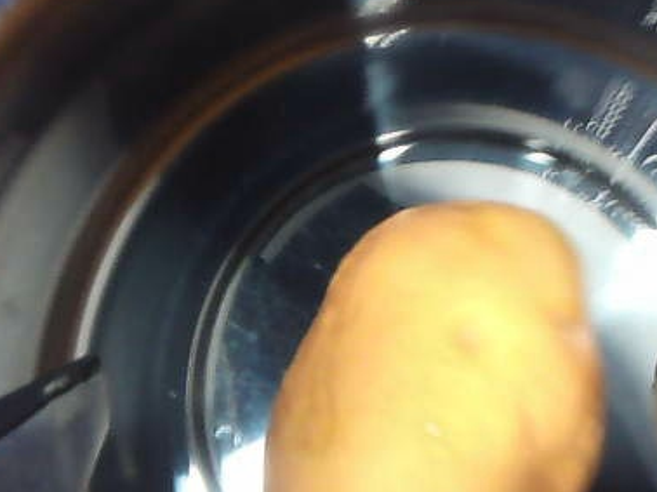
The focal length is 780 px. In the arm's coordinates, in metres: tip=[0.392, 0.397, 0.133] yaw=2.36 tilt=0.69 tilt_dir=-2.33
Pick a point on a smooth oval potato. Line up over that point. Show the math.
Smooth oval potato: at (437, 411)
Where the gripper would land: (381, 377)
Gap right in the image: about 0.008 m
Gap up in the image: about -0.006 m
Image right, in the arm's axes = (cos(yaw), sin(yaw)) = (cos(2.36), sin(2.36)) = (-0.710, 0.704)
Image up, in the arm's axes = (-sin(yaw), cos(yaw)) = (-0.704, -0.710)
Move = gap right * image right + gap up * image up = 0.008 * (-0.710, 0.704) + (-0.006) * (-0.704, -0.710) = (-0.001, 0.010) m
Goal = tip + move = (0.392, 0.397) + (-0.001, 0.010) = (0.391, 0.407) m
Distance to move = sqrt((-0.001)^2 + 0.010^2) = 0.010 m
Lined up before moving (within 0.02 m)? 0.010 < 0.02, so yes
